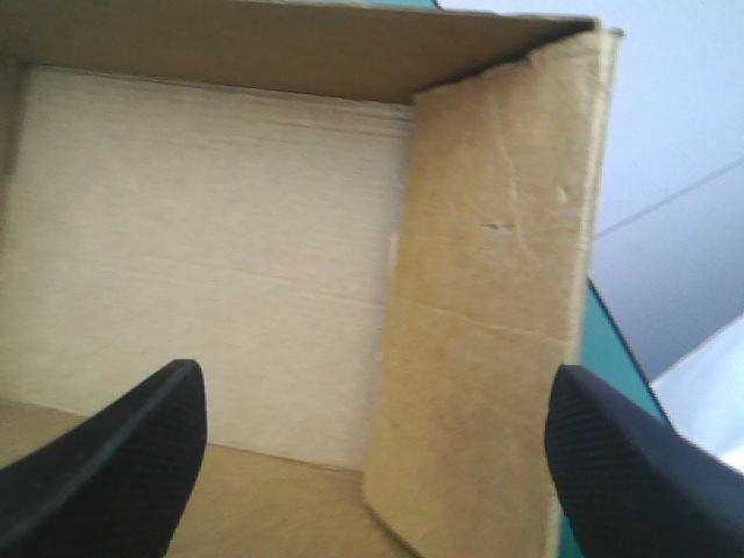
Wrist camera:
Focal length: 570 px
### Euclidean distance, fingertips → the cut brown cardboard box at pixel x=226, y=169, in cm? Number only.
20.4

